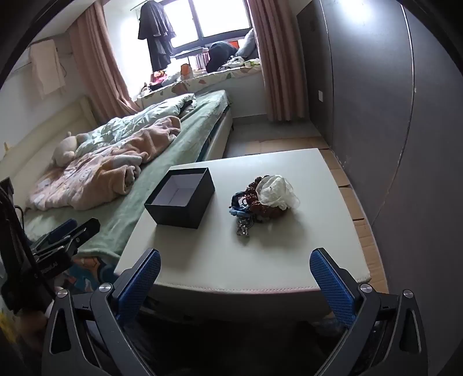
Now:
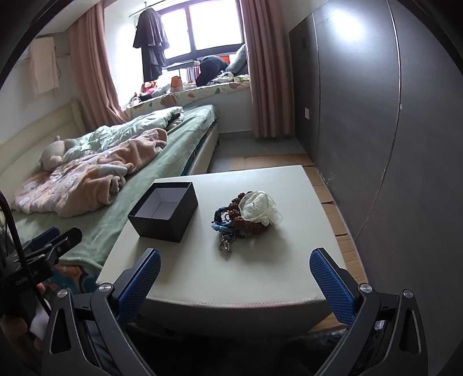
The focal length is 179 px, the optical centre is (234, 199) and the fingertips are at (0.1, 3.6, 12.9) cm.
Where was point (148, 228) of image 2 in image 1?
[165, 216]
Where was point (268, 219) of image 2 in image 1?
[285, 203]
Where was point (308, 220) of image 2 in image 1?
[325, 204]
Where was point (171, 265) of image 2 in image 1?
[188, 251]
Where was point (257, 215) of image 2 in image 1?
[274, 199]
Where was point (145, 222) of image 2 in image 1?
[162, 210]
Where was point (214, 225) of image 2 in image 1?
[232, 210]
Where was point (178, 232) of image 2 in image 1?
[196, 218]
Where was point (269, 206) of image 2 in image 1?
[286, 190]
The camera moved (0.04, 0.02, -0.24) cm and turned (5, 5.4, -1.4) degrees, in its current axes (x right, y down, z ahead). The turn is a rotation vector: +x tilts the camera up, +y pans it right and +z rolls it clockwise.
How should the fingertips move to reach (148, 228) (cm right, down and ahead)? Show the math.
Match in image 1: (165, 216)
Lens distortion: small
With the camera's turn undone = (165, 216) rotated by (-5, -5.4, 1.4) degrees = (143, 231)
Shift in x = 143 - 148 = -5 px, too small to triangulate
Depth ≈ 30.8 cm
Right of the camera ≈ -16.4 cm
Down from the camera ≈ 5.6 cm
Offset = (right, down, depth) - fingertips = (-16.4, 5.6, 30.8) - (0.1, 3.6, 12.9) = (-16.5, 2.0, 17.9) cm
Between the fingers? no
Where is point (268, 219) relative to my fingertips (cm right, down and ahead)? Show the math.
Match in image 1: (285, 203)
Lens distortion: small
With the camera's turn undone = (285, 203) rotated by (-5, -5.4, 1.4) degrees = (267, 219)
Shift in x = 267 - 268 = -1 px, too small to triangulate
Depth ≈ 29.4 cm
Right of the camera = (x - centre x) · depth / focal length = (268 - 234) · 29.4 / 179 = 5.6 cm
Down from the camera = (y - centre y) · depth / focal length = (219 - 199) · 29.4 / 179 = 3.3 cm
Offset = (right, down, depth) - fingertips = (5.6, 3.3, 29.4) - (0.1, 3.6, 12.9) = (5.5, -0.3, 16.5) cm
Between the fingers? no
